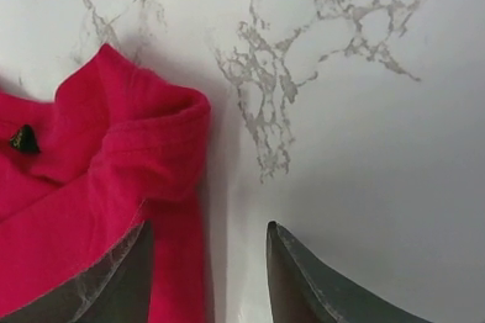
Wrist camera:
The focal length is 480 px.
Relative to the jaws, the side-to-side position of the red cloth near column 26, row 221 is 3.4in left.
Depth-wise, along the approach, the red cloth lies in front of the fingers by 2.0in.
